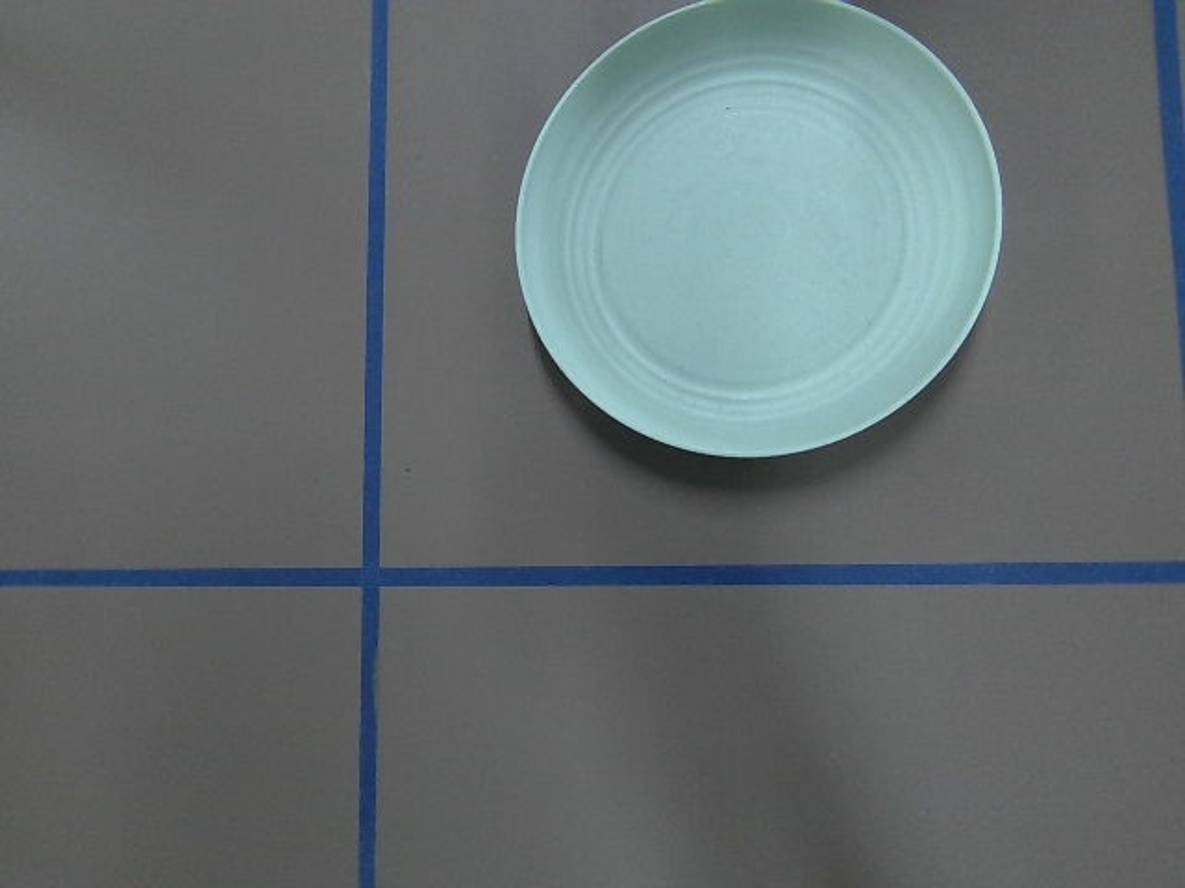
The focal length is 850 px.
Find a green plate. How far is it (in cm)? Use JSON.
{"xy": [761, 224], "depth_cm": 43.7}
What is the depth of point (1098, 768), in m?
0.39
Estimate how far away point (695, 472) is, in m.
0.44
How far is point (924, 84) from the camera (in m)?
0.41
